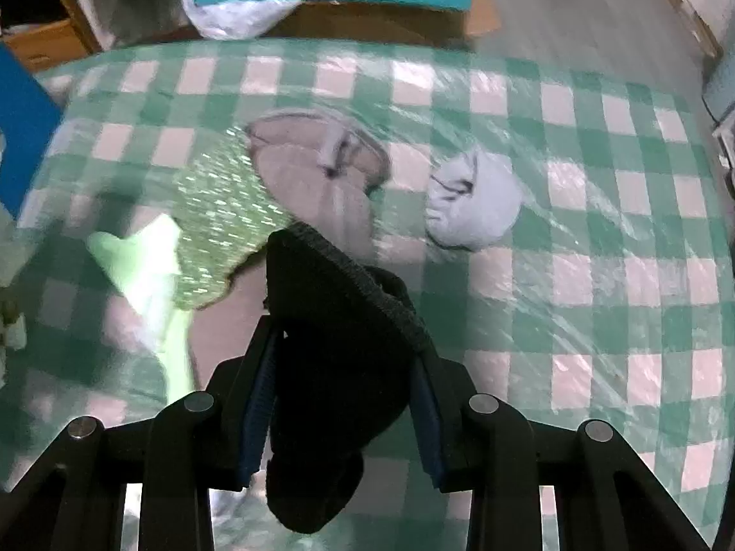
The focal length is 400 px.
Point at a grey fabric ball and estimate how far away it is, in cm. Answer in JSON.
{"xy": [477, 200], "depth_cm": 21.9}
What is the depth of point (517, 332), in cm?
22.7
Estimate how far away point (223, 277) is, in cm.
19.0
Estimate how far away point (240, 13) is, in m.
0.43
